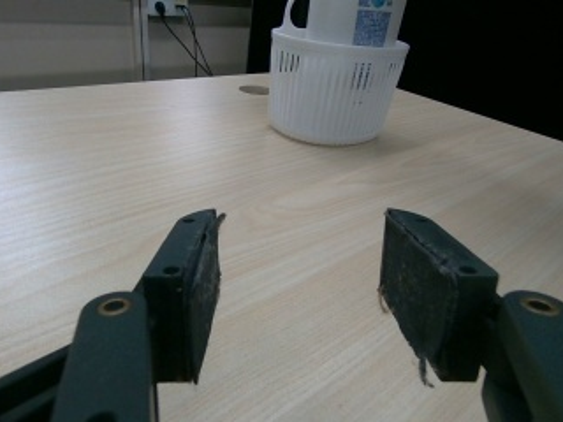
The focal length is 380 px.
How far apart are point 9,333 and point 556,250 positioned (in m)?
0.329

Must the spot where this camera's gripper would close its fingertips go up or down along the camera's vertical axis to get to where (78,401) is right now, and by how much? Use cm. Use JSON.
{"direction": "down", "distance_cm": 1.6}

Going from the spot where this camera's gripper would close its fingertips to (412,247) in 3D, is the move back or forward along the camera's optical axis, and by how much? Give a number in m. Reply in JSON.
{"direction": "back", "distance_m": 0.027}

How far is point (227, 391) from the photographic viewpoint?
15.0 centimetres

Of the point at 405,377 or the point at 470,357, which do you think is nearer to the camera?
the point at 470,357

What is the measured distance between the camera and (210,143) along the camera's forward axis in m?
0.356

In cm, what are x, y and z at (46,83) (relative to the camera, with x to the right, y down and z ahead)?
(-86.2, -46.9, 137.0)

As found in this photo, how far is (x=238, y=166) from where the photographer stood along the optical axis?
0.322 m

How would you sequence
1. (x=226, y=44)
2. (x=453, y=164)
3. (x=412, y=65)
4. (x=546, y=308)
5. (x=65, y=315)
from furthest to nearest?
(x=226, y=44)
(x=412, y=65)
(x=453, y=164)
(x=65, y=315)
(x=546, y=308)

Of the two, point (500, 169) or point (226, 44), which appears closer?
point (500, 169)

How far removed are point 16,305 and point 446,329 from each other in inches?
7.21

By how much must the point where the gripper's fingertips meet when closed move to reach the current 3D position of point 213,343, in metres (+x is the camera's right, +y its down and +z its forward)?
(-0.037, 0.051, 0.054)

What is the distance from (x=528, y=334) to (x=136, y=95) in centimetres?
47.2

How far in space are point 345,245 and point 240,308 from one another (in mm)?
87

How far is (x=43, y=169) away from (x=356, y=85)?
0.882 feet

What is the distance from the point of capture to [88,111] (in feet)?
1.274

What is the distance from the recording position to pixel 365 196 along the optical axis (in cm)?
30.4

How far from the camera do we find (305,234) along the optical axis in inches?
9.78

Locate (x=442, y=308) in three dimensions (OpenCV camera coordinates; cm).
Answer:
(3.1, 1.9, 7.4)

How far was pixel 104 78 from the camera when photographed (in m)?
1.499

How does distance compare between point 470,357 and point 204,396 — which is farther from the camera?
point 204,396

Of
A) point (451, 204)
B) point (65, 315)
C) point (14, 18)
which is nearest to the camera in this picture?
point (65, 315)

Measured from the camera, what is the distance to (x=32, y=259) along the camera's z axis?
197 mm

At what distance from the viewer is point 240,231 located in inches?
9.58

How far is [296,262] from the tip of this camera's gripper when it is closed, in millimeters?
112

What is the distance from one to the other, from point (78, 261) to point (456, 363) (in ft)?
0.625

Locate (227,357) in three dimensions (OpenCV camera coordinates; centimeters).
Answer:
(-2.3, 6.3, 16.3)
